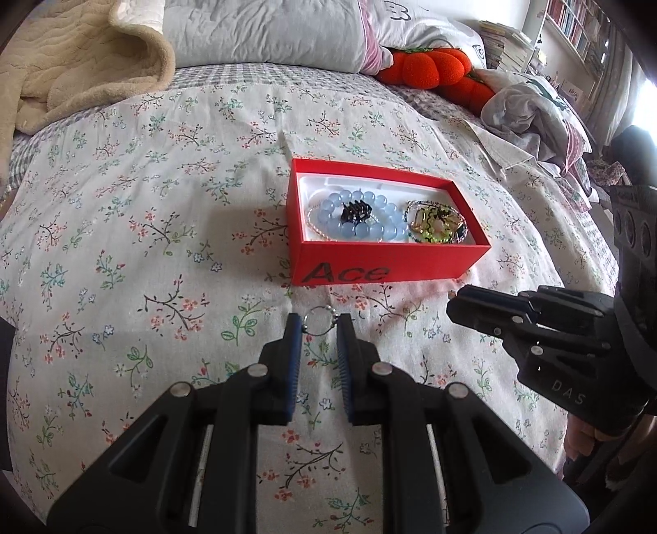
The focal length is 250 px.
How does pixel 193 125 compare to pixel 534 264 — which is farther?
pixel 193 125

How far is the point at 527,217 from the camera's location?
13.38 inches

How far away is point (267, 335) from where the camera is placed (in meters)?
0.176

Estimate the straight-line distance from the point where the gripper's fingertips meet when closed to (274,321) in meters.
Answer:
0.061

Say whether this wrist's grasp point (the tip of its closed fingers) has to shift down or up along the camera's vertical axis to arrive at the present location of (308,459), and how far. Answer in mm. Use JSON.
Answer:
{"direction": "down", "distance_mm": 98}

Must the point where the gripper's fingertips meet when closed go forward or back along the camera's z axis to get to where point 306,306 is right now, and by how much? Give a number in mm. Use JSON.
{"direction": "forward", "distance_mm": 61}

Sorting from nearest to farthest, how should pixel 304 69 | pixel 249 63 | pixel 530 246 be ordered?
pixel 530 246 → pixel 249 63 → pixel 304 69

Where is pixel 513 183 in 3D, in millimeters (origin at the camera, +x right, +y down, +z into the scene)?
(421, -161, 404)

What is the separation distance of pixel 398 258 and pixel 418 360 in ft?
0.275

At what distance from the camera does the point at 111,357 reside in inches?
5.19

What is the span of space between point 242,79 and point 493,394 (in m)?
0.589

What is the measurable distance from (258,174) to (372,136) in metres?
0.234

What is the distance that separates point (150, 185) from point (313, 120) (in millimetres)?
268

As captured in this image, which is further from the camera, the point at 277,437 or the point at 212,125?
the point at 212,125

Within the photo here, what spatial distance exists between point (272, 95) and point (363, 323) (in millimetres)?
381

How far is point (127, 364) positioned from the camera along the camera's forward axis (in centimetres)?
13.5

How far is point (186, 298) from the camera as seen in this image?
0.580 ft

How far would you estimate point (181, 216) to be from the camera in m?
0.219

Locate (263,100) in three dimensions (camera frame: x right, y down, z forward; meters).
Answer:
(-0.089, -0.260, 0.350)

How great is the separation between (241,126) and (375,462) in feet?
1.396

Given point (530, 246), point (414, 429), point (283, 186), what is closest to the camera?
point (414, 429)

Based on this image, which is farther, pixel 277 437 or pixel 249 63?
pixel 249 63

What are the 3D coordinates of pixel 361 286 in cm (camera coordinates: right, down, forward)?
(3.8, 2.3, 21.2)

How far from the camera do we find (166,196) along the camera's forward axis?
23.2 centimetres

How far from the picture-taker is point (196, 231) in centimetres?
20.9

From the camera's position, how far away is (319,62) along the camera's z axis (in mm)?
535

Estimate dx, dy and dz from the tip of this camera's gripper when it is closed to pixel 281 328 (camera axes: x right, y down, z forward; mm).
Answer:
(-27, 16, 50)
